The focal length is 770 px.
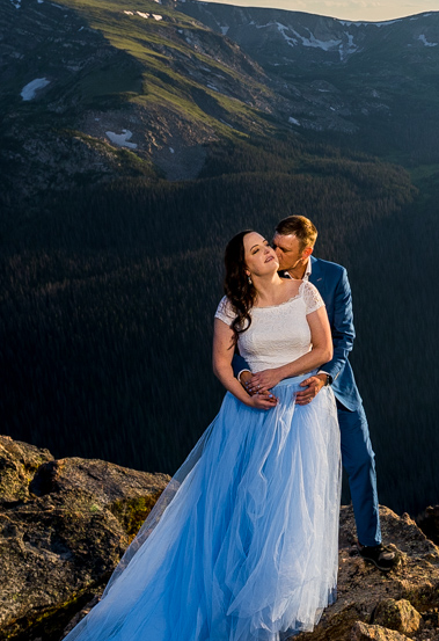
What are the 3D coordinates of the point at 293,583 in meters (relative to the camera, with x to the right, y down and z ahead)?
(0.96, 3.33, 9.94)

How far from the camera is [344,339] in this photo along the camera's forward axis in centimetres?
1084

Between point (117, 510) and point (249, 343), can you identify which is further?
point (117, 510)

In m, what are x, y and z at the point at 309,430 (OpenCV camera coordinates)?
(1.23, 1.49, 10.37)

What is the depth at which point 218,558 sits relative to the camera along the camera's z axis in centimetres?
995

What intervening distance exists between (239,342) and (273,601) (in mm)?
3221

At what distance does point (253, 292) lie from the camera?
9.84 metres

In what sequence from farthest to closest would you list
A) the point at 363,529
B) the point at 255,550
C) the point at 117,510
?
1. the point at 117,510
2. the point at 363,529
3. the point at 255,550

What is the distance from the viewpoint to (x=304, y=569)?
10088 millimetres

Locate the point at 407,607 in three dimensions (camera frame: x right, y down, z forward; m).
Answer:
(2.67, 4.06, 11.04)

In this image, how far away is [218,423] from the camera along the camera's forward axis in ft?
34.9

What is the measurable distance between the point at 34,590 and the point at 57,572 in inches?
18.0

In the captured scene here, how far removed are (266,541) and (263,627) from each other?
1.00 metres

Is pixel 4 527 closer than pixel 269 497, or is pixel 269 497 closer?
pixel 269 497

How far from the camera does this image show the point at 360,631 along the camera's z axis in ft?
33.6

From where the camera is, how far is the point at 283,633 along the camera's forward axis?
10.2 metres

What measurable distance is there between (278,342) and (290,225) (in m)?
1.53

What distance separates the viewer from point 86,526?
13593 mm

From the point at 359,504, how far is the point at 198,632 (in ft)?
10.2

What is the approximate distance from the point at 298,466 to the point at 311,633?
7.38ft

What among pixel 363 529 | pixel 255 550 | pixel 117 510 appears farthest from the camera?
pixel 117 510

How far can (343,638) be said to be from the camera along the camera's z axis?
1067 cm

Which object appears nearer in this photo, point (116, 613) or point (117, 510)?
point (116, 613)
